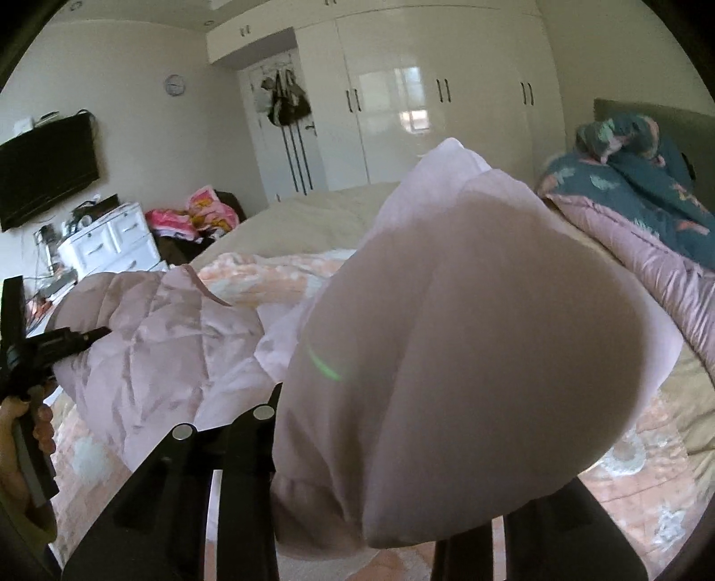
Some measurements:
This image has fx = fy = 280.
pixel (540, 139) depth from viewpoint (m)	1.77
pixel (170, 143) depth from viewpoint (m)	1.65
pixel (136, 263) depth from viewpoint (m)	1.19
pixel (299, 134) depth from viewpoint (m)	2.69
